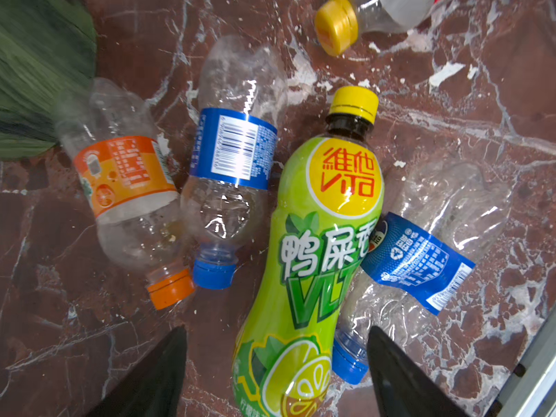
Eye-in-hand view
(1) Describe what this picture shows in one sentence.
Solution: Several drink bottles lie on a reddish-brown marbled surface with pale veins, with part of a green leaf-like object in one corner and dark gripper fingers at the lower edge.
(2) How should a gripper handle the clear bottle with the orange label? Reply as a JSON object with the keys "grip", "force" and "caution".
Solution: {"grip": "close the fingers across the sides of the body", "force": "light", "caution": "the thin walls can buckle if squeezed hard"}
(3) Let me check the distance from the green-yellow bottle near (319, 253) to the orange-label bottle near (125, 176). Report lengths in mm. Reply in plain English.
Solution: Close to 135 millimeters.
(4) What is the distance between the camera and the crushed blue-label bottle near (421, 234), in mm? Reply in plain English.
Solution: 138 millimeters or so.
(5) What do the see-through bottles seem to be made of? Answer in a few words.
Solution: Thin clear plastic
